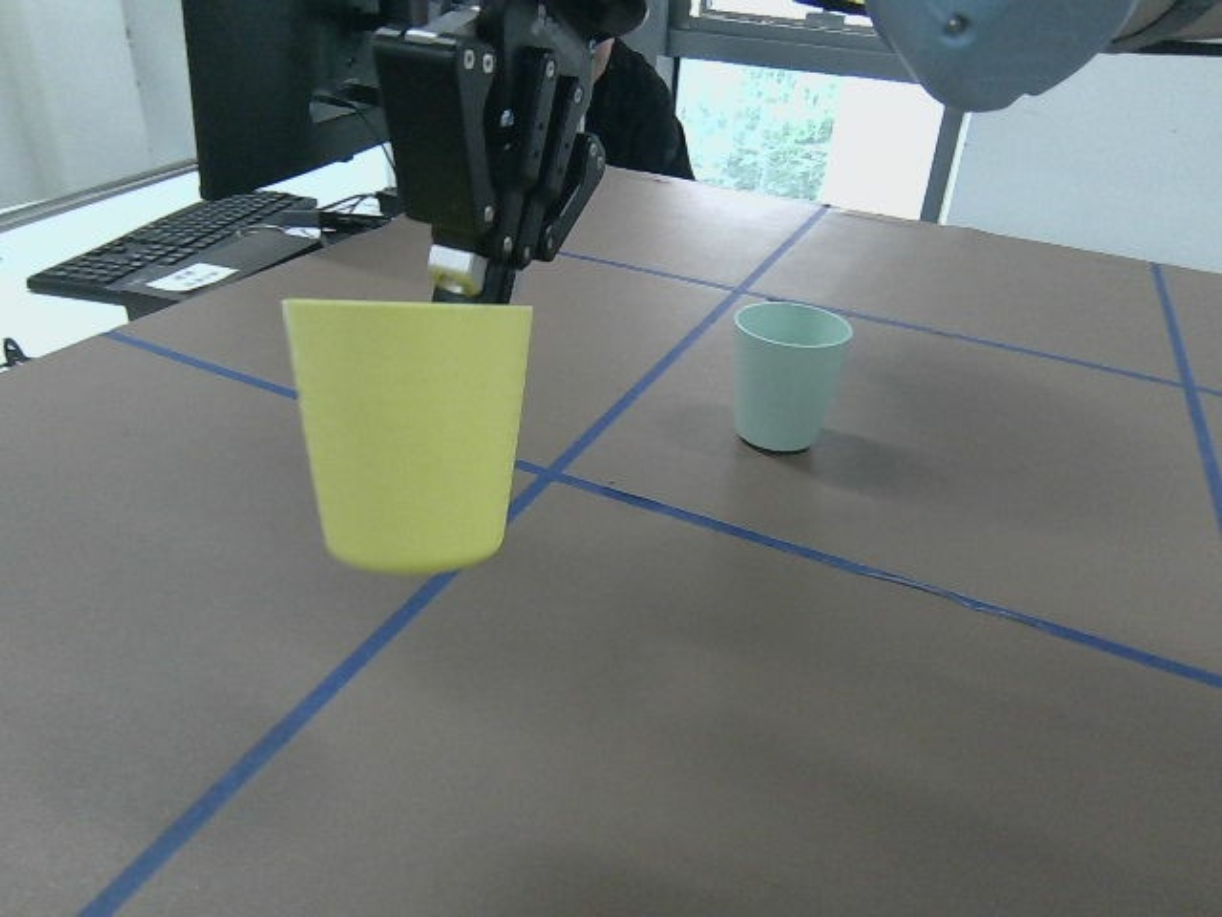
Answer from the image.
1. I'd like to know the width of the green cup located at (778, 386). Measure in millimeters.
69 mm
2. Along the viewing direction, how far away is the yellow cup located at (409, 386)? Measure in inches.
11.2 in
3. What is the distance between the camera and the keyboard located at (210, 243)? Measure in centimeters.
95.4 cm
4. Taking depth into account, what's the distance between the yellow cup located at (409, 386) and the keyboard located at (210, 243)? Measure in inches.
31.1 in
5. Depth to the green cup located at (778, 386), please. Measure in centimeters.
59.4 cm
